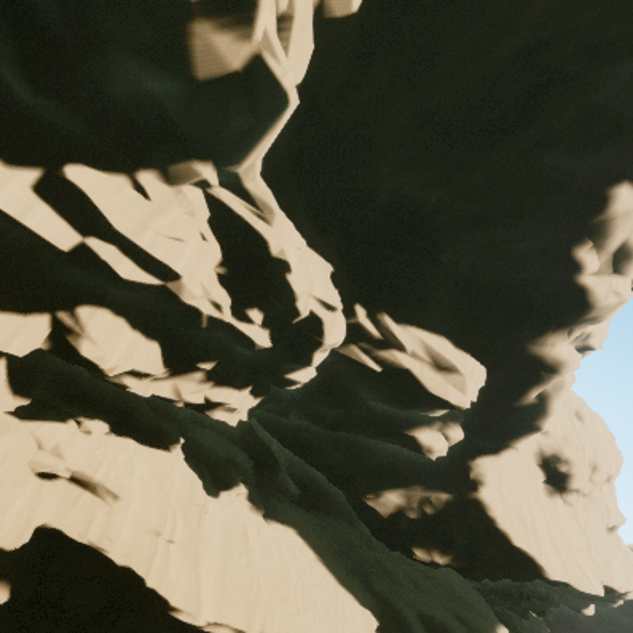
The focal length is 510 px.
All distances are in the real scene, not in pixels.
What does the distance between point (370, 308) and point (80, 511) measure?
12.1 metres

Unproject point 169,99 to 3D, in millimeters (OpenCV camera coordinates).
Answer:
(-2941, -4374, 9709)

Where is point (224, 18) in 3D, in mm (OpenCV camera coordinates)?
(-1515, -4898, 7748)

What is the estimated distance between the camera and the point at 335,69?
617 inches

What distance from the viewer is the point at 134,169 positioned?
11.2 meters

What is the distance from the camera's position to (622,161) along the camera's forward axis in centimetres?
2089

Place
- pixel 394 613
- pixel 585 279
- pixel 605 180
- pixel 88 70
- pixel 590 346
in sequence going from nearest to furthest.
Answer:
pixel 88 70 → pixel 605 180 → pixel 585 279 → pixel 394 613 → pixel 590 346

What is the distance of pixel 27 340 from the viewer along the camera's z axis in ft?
37.4

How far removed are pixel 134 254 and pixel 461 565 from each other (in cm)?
2033

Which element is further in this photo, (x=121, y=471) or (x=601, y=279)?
(x=601, y=279)

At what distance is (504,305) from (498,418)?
693 centimetres

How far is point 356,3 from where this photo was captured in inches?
526

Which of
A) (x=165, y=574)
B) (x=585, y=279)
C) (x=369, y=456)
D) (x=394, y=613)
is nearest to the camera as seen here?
(x=165, y=574)

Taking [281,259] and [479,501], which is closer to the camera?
[281,259]

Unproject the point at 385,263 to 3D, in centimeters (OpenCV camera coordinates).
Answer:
(290, -234, 2141)

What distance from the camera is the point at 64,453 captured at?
13539mm

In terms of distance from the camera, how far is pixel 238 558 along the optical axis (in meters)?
17.4

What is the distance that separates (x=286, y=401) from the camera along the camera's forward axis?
956 inches

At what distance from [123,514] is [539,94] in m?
19.6

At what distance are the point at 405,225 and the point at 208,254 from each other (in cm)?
1077

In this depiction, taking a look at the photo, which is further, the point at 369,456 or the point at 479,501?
the point at 369,456

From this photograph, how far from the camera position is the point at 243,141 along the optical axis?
11.5 metres

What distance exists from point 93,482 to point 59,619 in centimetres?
401
